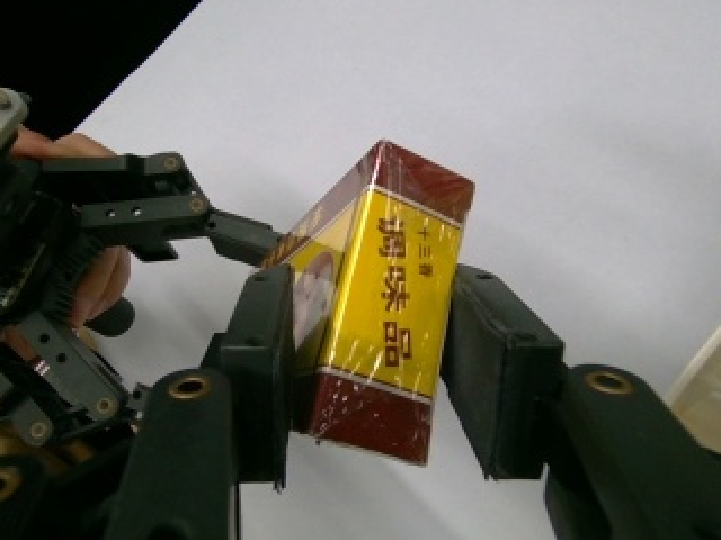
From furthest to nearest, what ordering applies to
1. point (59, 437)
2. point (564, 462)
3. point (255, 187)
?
point (255, 187)
point (59, 437)
point (564, 462)

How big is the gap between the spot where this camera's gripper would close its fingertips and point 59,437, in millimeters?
121

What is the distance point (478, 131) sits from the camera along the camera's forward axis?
30.9 cm

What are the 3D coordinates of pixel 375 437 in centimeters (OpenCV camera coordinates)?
(0.2, 3.1, 8.9)

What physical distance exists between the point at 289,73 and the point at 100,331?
0.258 metres

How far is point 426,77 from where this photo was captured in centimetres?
34.6

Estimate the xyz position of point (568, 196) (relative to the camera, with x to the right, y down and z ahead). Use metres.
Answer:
(0.110, -0.039, 0.269)

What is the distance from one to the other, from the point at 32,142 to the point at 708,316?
0.294m

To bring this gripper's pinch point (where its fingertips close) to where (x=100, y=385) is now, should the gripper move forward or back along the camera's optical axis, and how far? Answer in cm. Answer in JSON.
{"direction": "forward", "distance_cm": 4.6}

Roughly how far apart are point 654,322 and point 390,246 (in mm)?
183

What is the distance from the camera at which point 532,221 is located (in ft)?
0.885

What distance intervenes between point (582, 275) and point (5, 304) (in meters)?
0.247

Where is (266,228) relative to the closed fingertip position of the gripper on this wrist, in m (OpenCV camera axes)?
(-0.037, -0.022, 0.072)

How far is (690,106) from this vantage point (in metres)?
0.268

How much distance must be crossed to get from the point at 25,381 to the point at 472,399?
15.4cm

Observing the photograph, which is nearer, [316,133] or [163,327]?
[163,327]

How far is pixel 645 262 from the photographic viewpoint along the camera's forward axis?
240mm

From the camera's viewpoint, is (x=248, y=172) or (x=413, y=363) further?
(x=248, y=172)

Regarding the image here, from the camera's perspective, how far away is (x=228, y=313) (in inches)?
12.37

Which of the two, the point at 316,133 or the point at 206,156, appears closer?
the point at 316,133

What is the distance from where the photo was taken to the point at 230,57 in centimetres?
44.7

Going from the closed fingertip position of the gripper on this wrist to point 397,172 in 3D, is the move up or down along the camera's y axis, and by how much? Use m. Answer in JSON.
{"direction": "up", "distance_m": 0.027}

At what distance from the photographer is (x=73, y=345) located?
6.49 inches

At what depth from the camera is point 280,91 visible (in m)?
0.398

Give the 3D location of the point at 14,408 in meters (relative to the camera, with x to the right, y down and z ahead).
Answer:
(-0.115, 0.046, 0.154)

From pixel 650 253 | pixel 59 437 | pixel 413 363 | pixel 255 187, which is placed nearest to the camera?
pixel 413 363

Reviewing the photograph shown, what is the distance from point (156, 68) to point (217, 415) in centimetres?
52.1
